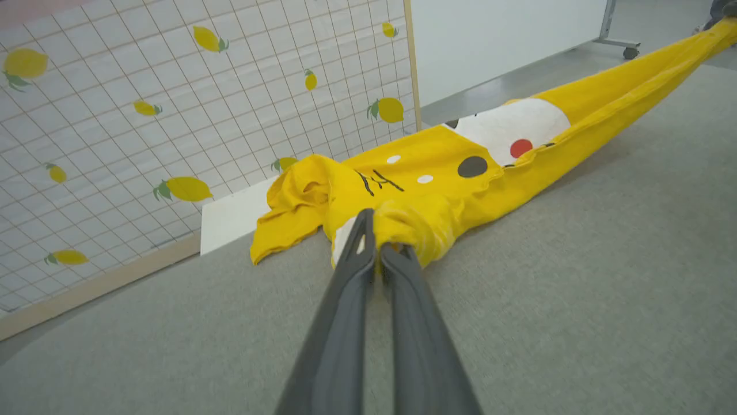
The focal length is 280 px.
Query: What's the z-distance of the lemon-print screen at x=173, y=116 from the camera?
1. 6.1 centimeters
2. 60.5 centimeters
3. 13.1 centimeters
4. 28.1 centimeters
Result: 2
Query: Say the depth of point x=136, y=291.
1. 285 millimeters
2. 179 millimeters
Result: 1
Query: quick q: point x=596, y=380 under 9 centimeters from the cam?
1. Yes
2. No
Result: 2
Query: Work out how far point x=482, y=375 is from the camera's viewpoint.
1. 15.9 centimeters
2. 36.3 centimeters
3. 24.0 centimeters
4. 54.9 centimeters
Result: 1
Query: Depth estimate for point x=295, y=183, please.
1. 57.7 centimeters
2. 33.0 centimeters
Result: 2
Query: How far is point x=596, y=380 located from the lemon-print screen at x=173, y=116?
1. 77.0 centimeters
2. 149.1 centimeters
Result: 1
